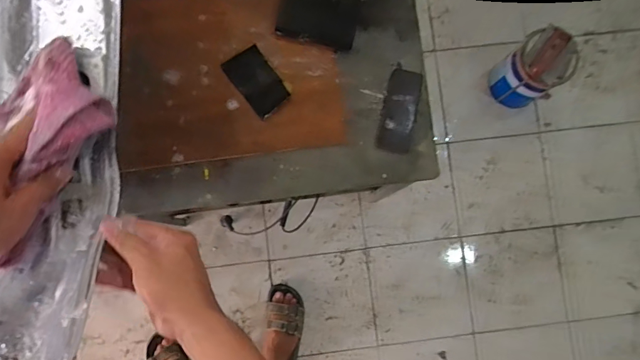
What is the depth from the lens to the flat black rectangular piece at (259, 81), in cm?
72.0
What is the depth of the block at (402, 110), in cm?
72.9
